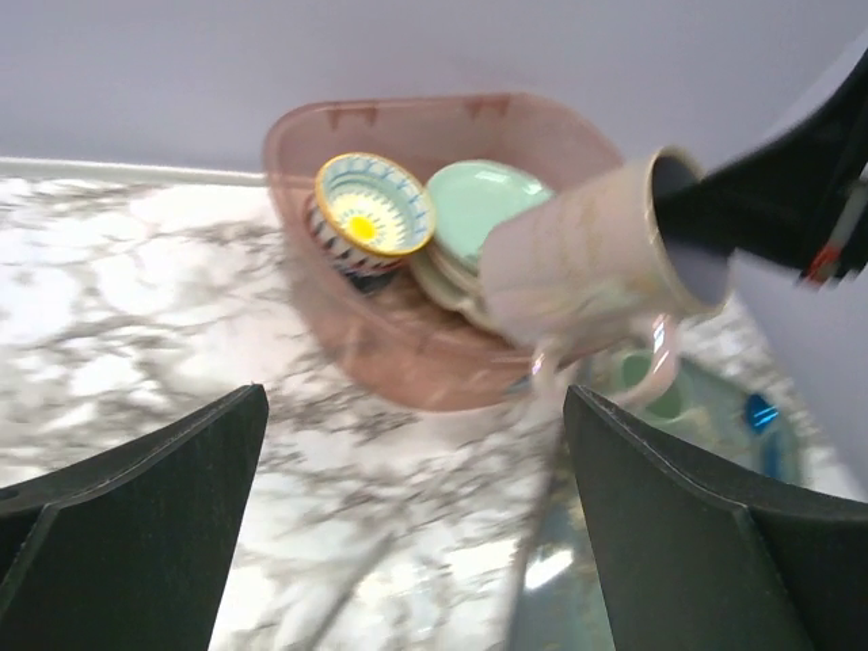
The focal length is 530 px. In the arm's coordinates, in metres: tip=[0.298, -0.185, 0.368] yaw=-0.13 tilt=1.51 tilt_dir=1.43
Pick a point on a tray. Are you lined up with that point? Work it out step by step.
Tray: at (559, 606)
Where the gripper would land, going straight down: (302, 605)
Offset right in the picture ≈ 0.226 m
Offset up in the picture ≈ 0.009 m
Picture right, in the arm's axes = (cos(yaw), sin(yaw)) = (cos(-0.13), sin(-0.13)) = (0.992, -0.130)
Picture up, in the arm's axes = (-sin(yaw), cos(yaw)) = (0.130, 0.992)
Move = offset right · picture right + offset up · picture up = 0.226 · (0.992, -0.130) + 0.009 · (0.130, 0.992) = (0.225, -0.020) m
New position = tip + move = (0.298, -0.185) + (0.225, -0.020) = (0.523, -0.205) m
Distance to move = √(0.225² + (-0.020)²) = 0.226 m
Lined up (within 0.02 m)? 0.226 ≥ 0.02, so no
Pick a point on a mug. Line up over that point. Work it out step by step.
Mug: at (579, 274)
Where the gripper would land, going straight down: (302, 605)
Offset right in the picture ≈ 0.095 m
Offset up in the picture ≈ 0.111 m
Picture right, in the arm's axes = (cos(yaw), sin(yaw)) = (cos(-0.13), sin(-0.13)) = (0.992, -0.130)
Picture up, in the arm's axes = (-sin(yaw), cos(yaw)) = (0.130, 0.992)
Move = offset right · picture right + offset up · picture up = 0.095 · (0.992, -0.130) + 0.111 · (0.130, 0.992) = (0.109, 0.098) m
New position = tip + move = (0.298, -0.185) + (0.109, 0.098) = (0.407, -0.087) m
Distance to move = √(0.109² + 0.098²) = 0.147 m
Lined up before the move (within 0.02 m)? 0.147 ≥ 0.02, so no
